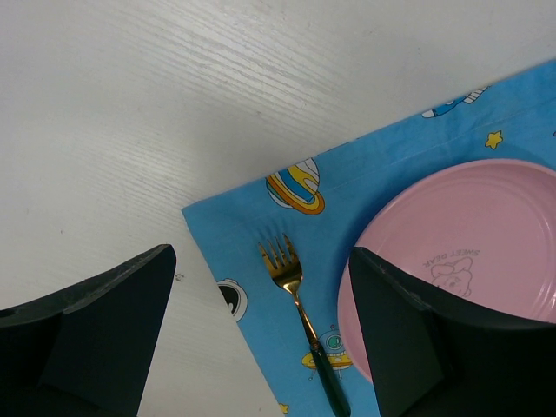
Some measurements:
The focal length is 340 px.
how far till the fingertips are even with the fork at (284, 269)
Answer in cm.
4.6 cm
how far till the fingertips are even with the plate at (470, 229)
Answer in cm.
6.9 cm
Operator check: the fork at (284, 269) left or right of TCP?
right
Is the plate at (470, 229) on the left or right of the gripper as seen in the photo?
right
